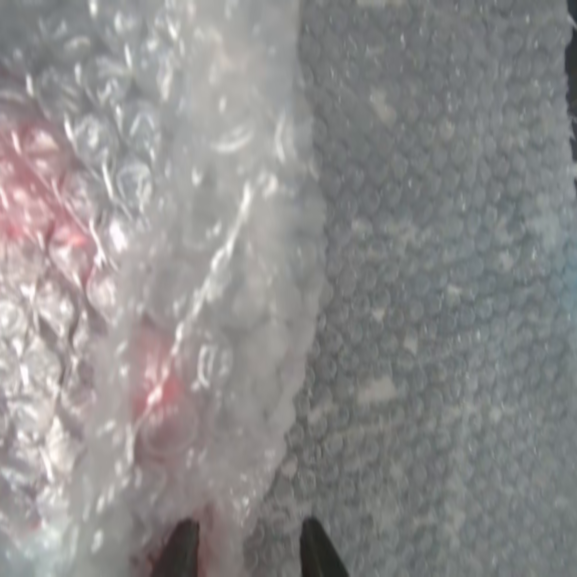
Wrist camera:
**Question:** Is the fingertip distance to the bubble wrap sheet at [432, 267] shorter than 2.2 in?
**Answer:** no

